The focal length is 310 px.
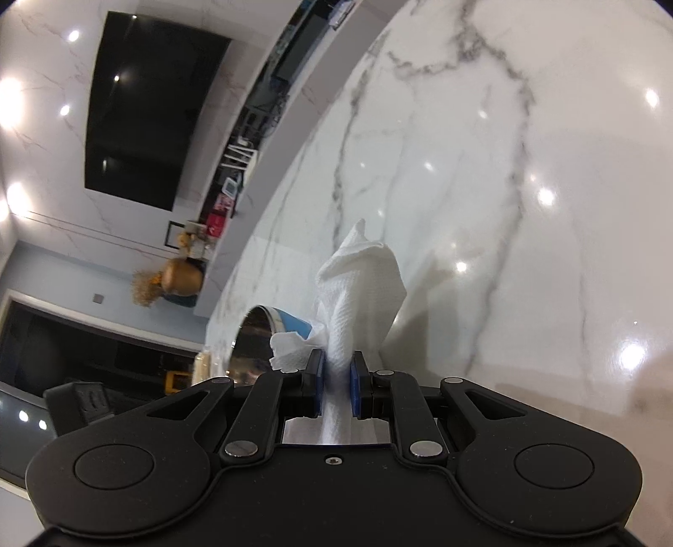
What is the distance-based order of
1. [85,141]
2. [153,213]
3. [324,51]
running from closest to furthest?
[324,51]
[85,141]
[153,213]

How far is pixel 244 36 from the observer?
110.6 centimetres

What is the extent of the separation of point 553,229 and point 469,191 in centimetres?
6.7

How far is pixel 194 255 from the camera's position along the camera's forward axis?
215.8 centimetres

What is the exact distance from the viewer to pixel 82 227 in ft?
6.102

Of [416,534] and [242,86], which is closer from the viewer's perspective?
[416,534]

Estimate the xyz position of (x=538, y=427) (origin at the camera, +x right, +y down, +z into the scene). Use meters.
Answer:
(0.047, 0.033, 0.056)

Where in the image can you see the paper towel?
(358, 290)

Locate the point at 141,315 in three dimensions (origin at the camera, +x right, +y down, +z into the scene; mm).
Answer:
(-1676, 278, 2332)

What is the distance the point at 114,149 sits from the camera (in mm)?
1381

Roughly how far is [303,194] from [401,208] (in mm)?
241

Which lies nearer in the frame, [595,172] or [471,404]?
[471,404]

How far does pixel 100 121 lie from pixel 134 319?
1659 mm

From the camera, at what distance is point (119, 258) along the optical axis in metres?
2.193

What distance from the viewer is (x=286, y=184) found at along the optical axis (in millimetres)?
534

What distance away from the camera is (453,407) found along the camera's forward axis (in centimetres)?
7.6

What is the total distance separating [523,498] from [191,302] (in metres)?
2.750

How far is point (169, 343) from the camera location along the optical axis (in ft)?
7.580
